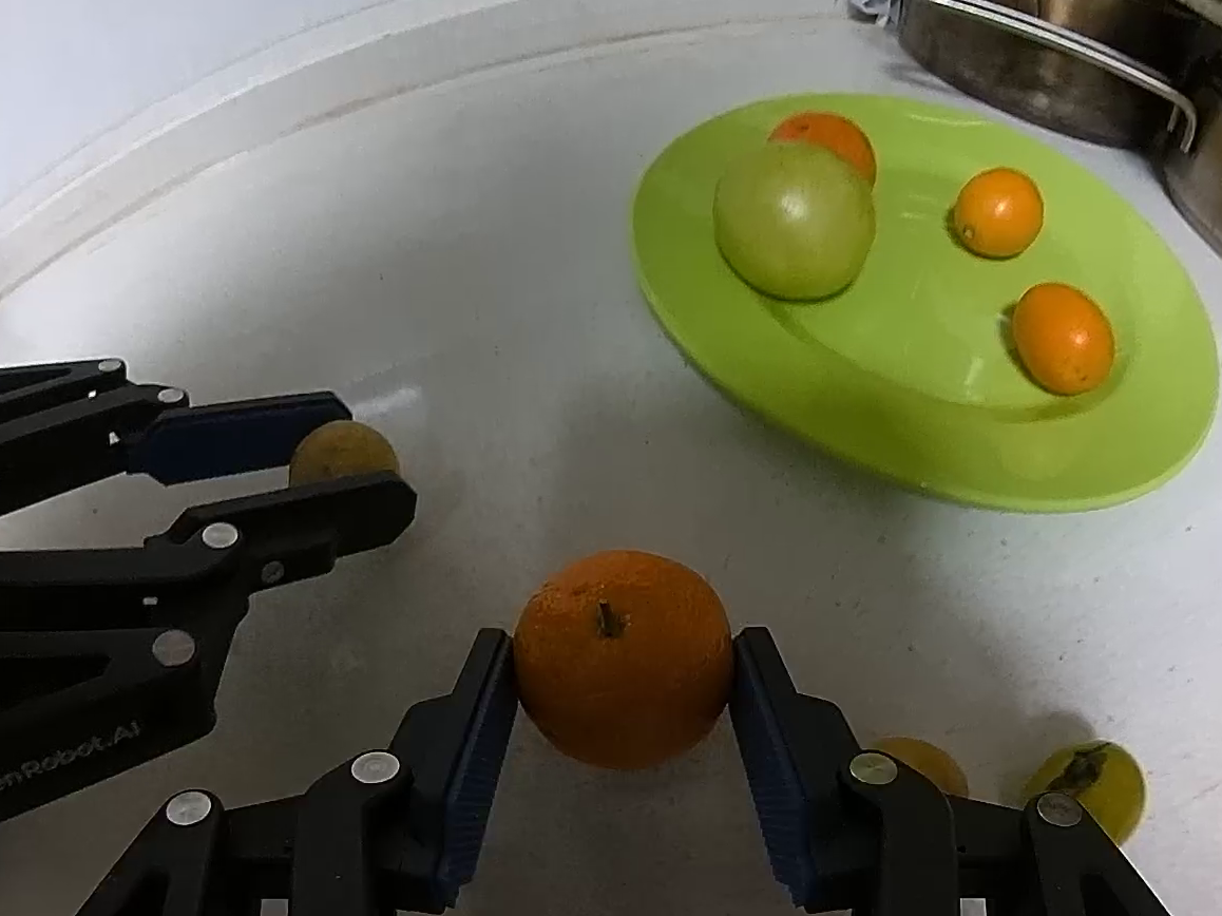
How wide is the orange near (622, 646), so I know how far to open the claw? 3.6 centimetres.
Which is more close to camera, the orange near (622, 646) or the plate? The orange.
How far is the plate near (897, 375) located from the orange near (622, 646)? 12.5 centimetres.
